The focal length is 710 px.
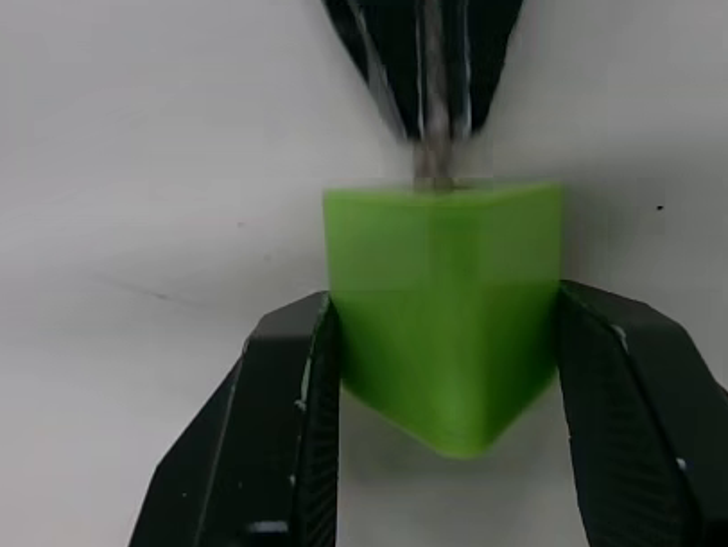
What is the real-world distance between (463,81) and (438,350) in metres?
0.04

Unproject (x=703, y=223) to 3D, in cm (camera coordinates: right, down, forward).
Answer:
(4.8, -0.7, 9.7)

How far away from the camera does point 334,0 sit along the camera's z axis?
0.09m

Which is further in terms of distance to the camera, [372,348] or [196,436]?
[372,348]

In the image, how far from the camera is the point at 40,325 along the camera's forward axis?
10.4 centimetres

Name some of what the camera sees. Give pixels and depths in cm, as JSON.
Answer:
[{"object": "lime block", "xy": [442, 303], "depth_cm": 8.0}]

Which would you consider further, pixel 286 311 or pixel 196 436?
pixel 286 311

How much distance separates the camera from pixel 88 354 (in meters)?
0.10

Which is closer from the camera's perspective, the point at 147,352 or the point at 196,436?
the point at 196,436

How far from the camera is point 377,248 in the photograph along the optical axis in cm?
8.6

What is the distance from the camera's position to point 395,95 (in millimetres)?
90

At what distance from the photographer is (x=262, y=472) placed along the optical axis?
2.46 inches

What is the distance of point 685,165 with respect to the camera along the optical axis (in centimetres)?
9.7

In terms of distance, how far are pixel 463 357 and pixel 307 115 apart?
0.04 m

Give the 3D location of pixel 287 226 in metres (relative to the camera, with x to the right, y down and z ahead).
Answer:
(-0.011, -0.007, 0.100)

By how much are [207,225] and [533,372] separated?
0.05 meters

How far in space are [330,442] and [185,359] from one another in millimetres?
31

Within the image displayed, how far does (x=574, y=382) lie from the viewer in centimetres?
8.6
